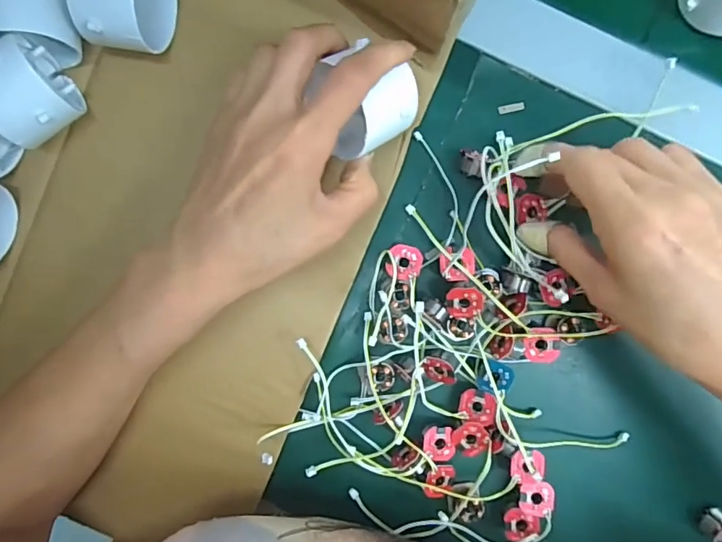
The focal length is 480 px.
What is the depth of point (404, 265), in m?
0.27
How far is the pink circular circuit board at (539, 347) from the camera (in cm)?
27.1
